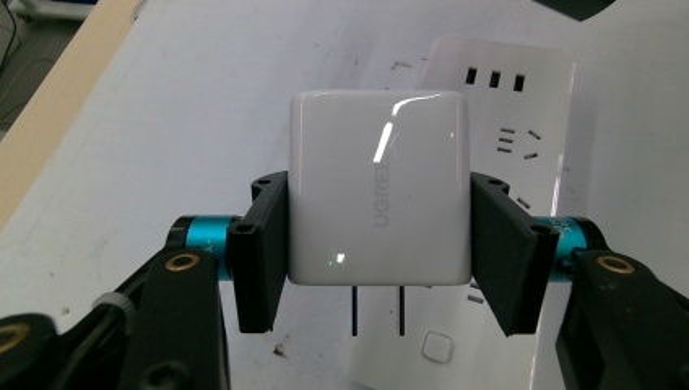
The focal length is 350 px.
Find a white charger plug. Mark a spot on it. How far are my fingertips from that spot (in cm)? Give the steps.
Where the fingertips would meet: at (376, 215), depth ≈ 11.2 cm
White charger plug: at (379, 161), depth ≈ 8.2 cm
Ahead = object depth - fingertip depth = 8.2 - 11.2 = -3.0 cm
Right of the fingertips ≈ -0.2 cm
Down from the fingertips ≈ -1.4 cm
Total distance = √(ahead² + right² + down²) = √((-3.0)² + (-0.2)² + (-1.4)²) = 3.3 cm
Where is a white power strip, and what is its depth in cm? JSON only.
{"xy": [452, 353], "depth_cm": 16.2}
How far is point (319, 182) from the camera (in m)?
0.081
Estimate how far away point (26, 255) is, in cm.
25.8
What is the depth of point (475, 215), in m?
0.083
